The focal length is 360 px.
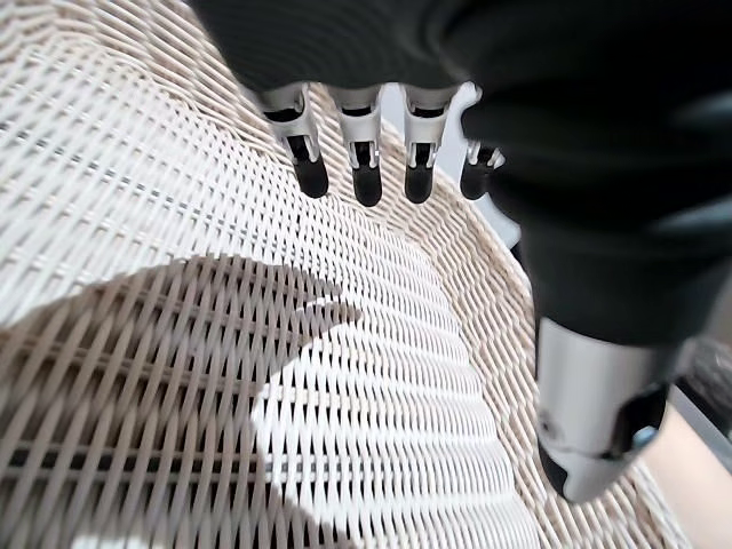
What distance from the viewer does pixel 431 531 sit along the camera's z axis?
5.61 inches

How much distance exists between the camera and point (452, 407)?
201 millimetres

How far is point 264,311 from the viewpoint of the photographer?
151 millimetres

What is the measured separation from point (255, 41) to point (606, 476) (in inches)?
4.31

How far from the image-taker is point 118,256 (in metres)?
0.121

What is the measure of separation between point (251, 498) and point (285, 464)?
14 millimetres

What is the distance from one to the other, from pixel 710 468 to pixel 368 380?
368 mm

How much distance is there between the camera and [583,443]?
68mm

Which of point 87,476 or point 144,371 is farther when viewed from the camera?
point 144,371

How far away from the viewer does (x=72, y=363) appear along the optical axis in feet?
0.313

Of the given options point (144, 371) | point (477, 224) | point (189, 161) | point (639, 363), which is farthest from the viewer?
point (477, 224)

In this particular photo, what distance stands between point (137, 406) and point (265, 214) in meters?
0.117

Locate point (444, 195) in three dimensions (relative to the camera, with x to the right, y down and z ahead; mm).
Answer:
(59, -85, 303)

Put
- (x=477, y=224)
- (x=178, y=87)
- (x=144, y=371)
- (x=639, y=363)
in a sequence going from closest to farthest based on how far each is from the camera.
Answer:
(x=639, y=363), (x=144, y=371), (x=178, y=87), (x=477, y=224)

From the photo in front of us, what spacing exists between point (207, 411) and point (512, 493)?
168 mm

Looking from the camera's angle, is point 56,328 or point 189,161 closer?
point 56,328

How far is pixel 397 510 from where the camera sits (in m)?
0.139

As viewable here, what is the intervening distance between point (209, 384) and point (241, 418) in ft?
0.049

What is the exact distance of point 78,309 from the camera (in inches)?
4.07

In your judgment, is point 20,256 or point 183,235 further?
point 183,235

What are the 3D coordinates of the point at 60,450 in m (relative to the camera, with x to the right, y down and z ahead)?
(-0.074, 0.037, 0.084)

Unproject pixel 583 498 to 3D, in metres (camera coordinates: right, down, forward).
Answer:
(0.046, 0.045, 0.080)

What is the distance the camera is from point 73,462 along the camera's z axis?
84mm
